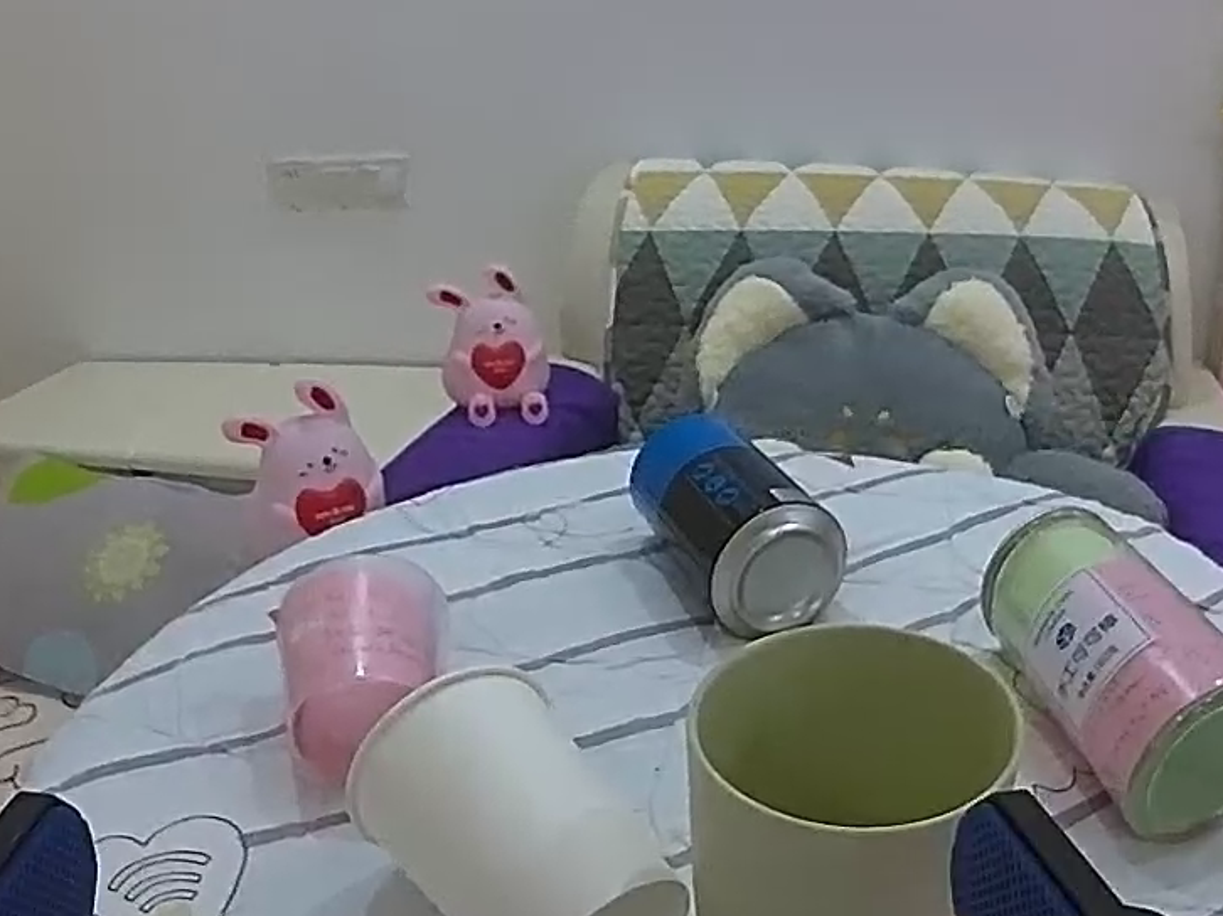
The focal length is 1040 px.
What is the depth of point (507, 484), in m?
0.598
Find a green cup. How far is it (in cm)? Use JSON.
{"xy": [843, 748], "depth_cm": 26.0}
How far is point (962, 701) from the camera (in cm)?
23.7
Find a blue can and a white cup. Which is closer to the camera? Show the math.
Blue can: pixel (769, 551), depth ~ 41.6 cm
White cup: pixel (469, 778), depth ~ 27.8 cm
Depths: 27.8 < 41.6
Answer: white cup
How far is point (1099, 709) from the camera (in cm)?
30.3
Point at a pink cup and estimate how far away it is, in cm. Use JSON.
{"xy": [366, 618], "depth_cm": 36.8}
